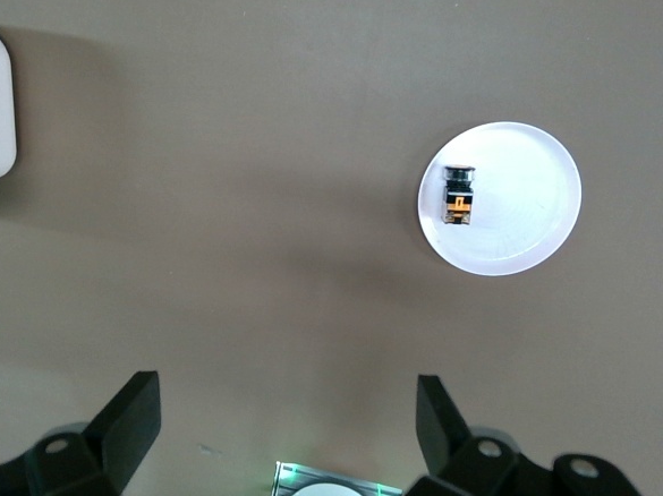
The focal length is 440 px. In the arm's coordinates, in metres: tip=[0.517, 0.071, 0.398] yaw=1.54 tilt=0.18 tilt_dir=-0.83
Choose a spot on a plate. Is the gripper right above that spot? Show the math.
Plate: at (526, 184)
Going straight down, the gripper lands at: (351, 197)
Offset right in the image ≈ 0.208 m
Offset up in the image ≈ 0.020 m
Image right, in the arm's axes = (cos(yaw), sin(yaw)) = (cos(1.54), sin(1.54)) = (0.031, 1.000)
Image up, in the arm's axes = (-sin(yaw), cos(yaw)) = (-1.000, 0.031)
Move = offset right × image right + offset up × image up = 0.208 × (0.031, 1.000) + 0.020 × (-1.000, 0.031) = (-0.014, 0.209) m
New position = tip + move = (0.517, 0.071) + (-0.014, 0.209) = (0.503, 0.280) m
Distance to move = √((-0.014)² + 0.209²) = 0.209 m
Lined up (within 0.02 m)? 0.209 ≥ 0.02, so no
